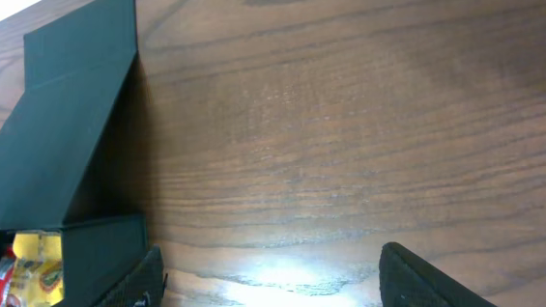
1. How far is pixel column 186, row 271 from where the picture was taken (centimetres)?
27.9 cm
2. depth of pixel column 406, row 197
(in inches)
8.2 in
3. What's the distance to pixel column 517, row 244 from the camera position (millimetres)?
182 mm
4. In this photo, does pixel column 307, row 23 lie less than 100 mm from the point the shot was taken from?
No
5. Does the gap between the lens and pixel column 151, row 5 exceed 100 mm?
Yes
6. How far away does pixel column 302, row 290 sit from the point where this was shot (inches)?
9.2 in
